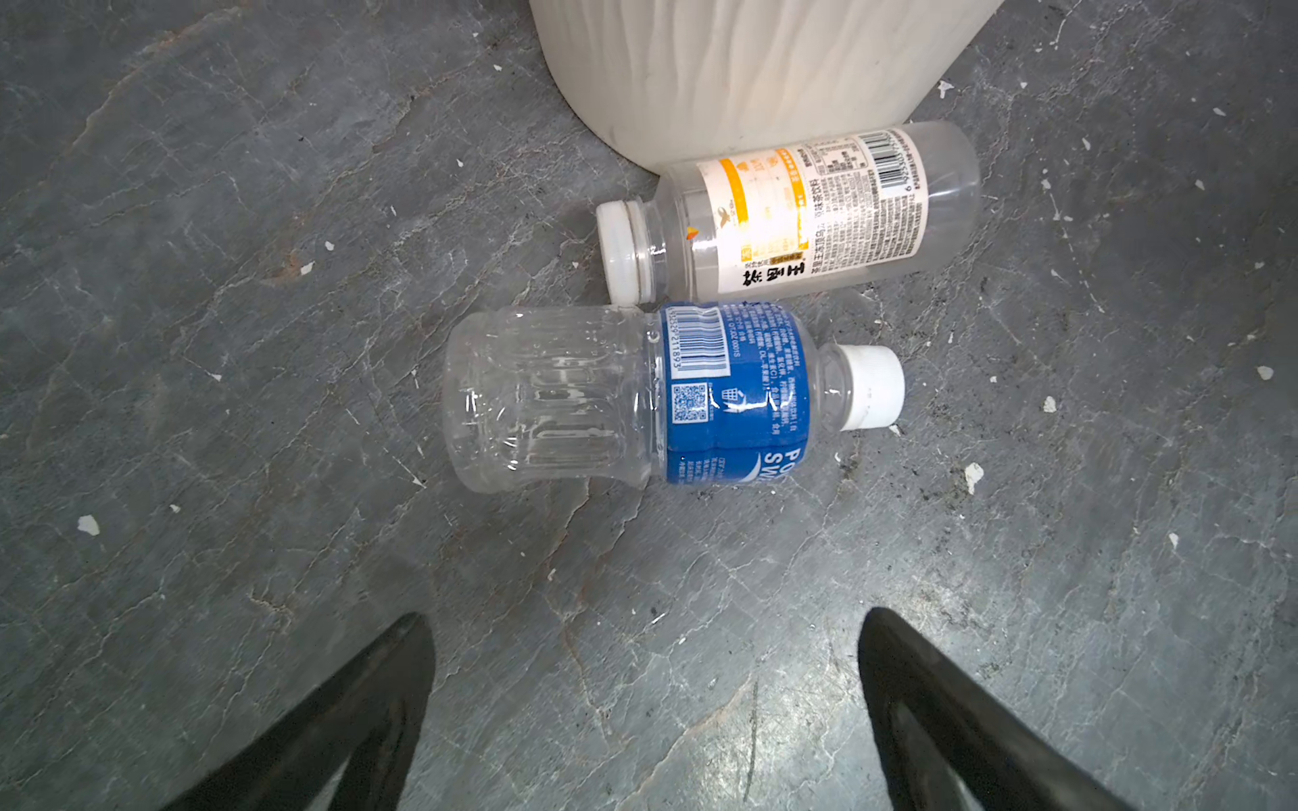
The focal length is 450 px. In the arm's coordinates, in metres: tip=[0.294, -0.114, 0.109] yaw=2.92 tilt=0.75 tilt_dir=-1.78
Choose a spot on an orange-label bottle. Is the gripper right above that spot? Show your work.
Orange-label bottle: pixel (793, 210)
Spot straight below the gripper: (645, 585)
Error right in the image ≈ 0.054 m
Error up in the image ≈ 0.126 m
Image right, in the arm's axes = (cos(yaw), sin(yaw)) = (cos(2.92), sin(2.92)) = (-0.976, 0.220)
Image up, in the arm's axes = (-sin(yaw), cos(yaw)) = (-0.220, -0.976)
Move = error right · image right + error up · image up = 0.054 · (-0.976, 0.220) + 0.126 · (-0.220, -0.976) = (-0.080, -0.111) m
Target = tip + move = (0.294, -0.114) + (-0.080, -0.111) = (0.214, -0.225) m
Distance to move = √((-0.080)² + (-0.111)²) = 0.137 m
Lined up (within 0.02 m)? 0.137 ≥ 0.02, so no
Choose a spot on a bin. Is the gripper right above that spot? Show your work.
Bin: pixel (737, 69)
Spot straight below the gripper: (645, 585)
Error right in the image ≈ 0.032 m
Error up in the image ≈ 0.166 m
Image right, in the arm's axes = (cos(yaw), sin(yaw)) = (cos(2.92), sin(2.92)) = (-0.976, 0.220)
Image up, in the arm's axes = (-sin(yaw), cos(yaw)) = (-0.220, -0.976)
Move = error right · image right + error up · image up = 0.032 · (-0.976, 0.220) + 0.166 · (-0.220, -0.976) = (-0.068, -0.155) m
Target = tip + move = (0.294, -0.114) + (-0.068, -0.155) = (0.226, -0.269) m
Distance to move = √((-0.068)² + (-0.155)²) = 0.169 m
Lined up (within 0.02 m)? 0.169 ≥ 0.02, so no
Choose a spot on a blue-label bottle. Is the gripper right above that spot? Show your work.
Blue-label bottle: pixel (668, 392)
Spot straight below the gripper: (645, 585)
Error right in the image ≈ 0.007 m
Error up in the image ≈ 0.060 m
Image right, in the arm's axes = (cos(yaw), sin(yaw)) = (cos(2.92), sin(2.92)) = (-0.976, 0.220)
Image up, in the arm's axes = (-sin(yaw), cos(yaw)) = (-0.220, -0.976)
Move = error right · image right + error up · image up = 0.007 · (-0.976, 0.220) + 0.060 · (-0.220, -0.976) = (-0.020, -0.057) m
Target = tip + move = (0.294, -0.114) + (-0.020, -0.057) = (0.274, -0.171) m
Distance to move = √((-0.020)² + (-0.057)²) = 0.060 m
Lined up (within 0.02 m)? 0.060 ≥ 0.02, so no
